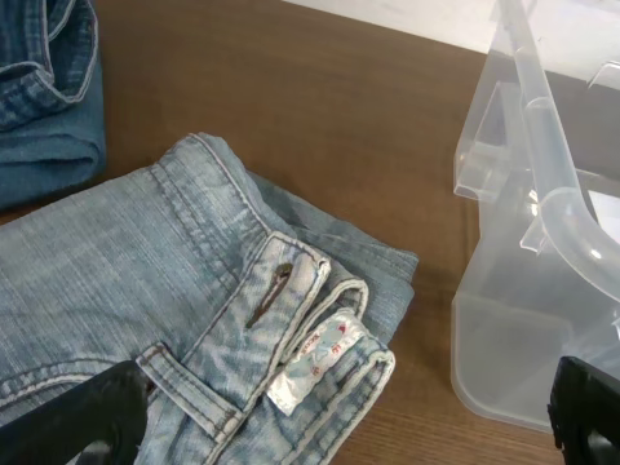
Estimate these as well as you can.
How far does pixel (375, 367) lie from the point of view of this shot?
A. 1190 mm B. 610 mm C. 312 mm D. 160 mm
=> D.
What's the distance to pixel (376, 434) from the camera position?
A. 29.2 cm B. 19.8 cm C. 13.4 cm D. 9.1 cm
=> B.
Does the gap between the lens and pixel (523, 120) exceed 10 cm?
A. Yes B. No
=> A.
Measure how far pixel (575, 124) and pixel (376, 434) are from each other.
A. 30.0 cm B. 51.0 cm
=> A.
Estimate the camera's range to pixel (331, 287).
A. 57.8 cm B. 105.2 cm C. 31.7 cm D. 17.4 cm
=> D.
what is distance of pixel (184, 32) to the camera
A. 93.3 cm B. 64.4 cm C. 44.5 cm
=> C.
